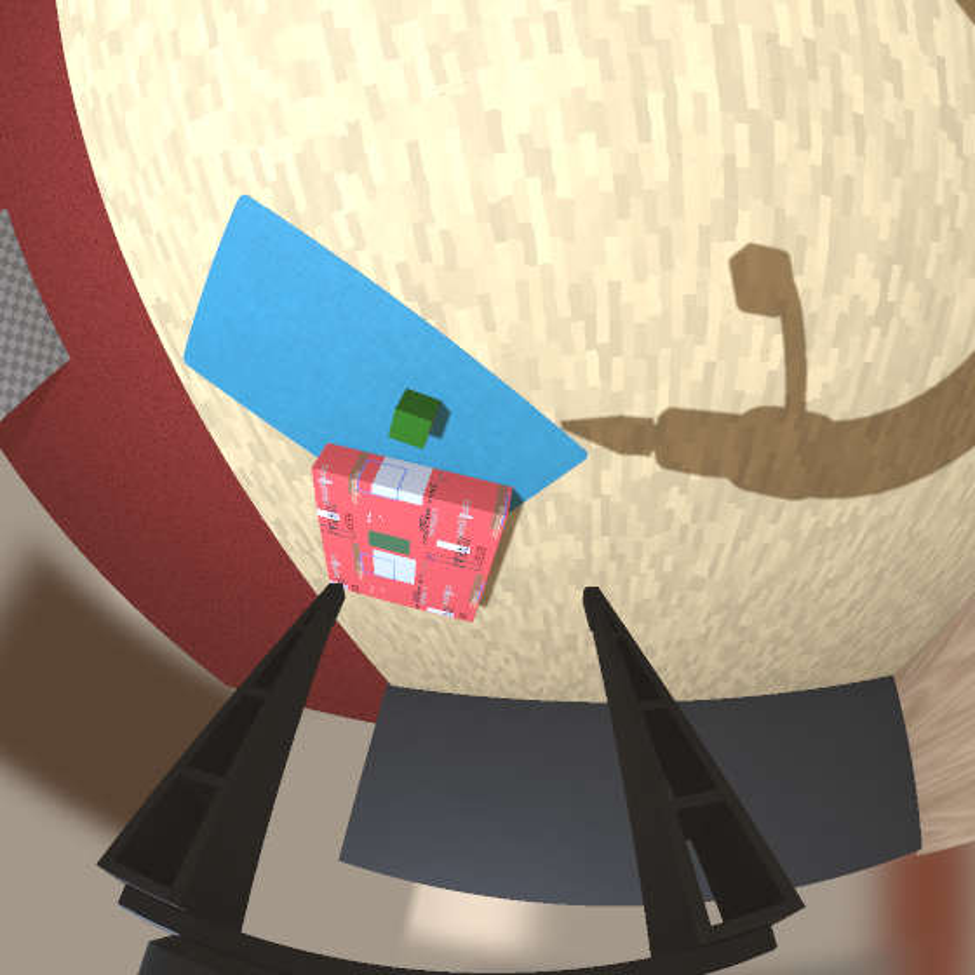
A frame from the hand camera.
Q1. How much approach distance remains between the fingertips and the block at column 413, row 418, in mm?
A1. 235 mm.

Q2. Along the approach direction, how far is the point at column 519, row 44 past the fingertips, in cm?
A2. 15.7 cm.

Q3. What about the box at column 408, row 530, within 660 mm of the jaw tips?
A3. Yes.

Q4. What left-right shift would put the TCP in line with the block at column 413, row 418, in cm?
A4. Left: 5.5 cm.

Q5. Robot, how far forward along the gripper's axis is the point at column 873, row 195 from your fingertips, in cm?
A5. 13.8 cm.

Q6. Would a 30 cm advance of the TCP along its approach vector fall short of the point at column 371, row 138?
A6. No.

